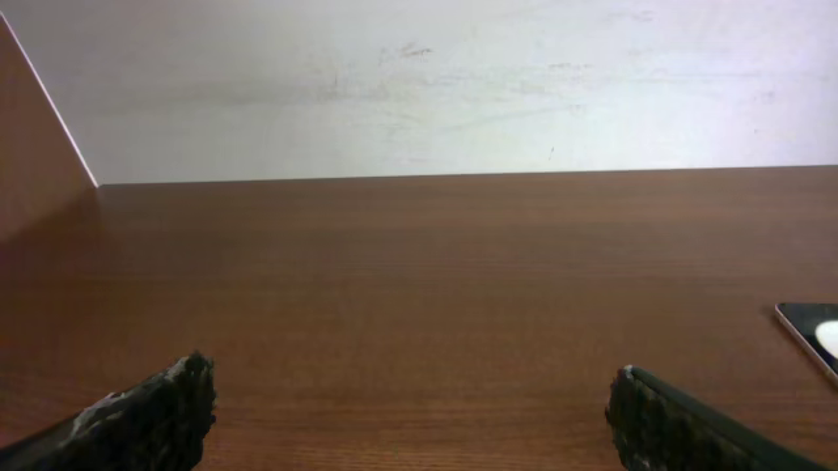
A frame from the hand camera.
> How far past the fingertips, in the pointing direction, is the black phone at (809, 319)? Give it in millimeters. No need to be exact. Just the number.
199
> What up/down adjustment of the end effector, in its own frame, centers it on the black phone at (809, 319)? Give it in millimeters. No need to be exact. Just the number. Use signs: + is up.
-133
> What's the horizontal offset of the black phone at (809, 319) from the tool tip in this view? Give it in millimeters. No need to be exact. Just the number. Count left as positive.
-308
